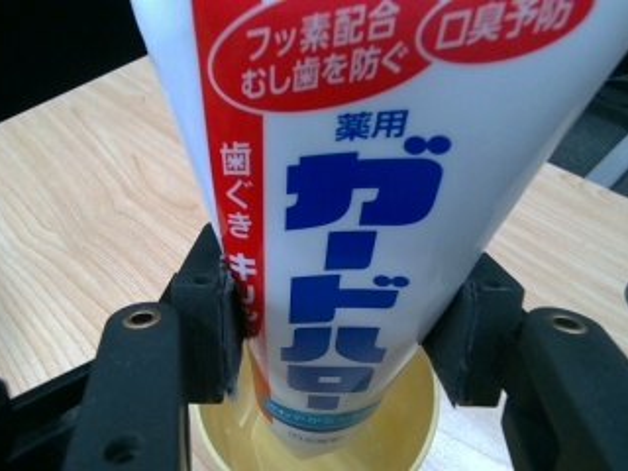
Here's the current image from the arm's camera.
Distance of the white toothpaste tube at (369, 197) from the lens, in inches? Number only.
2.3
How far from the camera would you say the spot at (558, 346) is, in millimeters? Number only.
66
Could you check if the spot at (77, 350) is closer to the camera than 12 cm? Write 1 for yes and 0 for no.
0
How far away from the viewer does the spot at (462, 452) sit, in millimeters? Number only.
226
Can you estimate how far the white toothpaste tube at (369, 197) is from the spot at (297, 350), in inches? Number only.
1.6
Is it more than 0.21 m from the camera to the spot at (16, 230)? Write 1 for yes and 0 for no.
1
